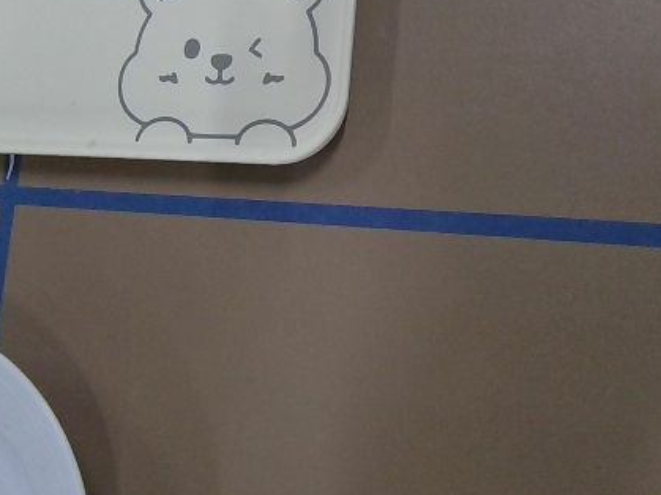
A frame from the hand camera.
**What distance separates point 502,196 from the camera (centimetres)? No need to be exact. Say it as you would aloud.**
thirty-three centimetres

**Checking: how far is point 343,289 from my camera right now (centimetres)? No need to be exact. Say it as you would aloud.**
thirty-four centimetres

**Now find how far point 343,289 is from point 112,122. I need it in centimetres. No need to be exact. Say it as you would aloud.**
fifteen centimetres

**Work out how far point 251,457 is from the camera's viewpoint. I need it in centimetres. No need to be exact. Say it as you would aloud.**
thirty-five centimetres

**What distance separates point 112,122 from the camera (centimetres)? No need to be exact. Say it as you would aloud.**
thirty-eight centimetres

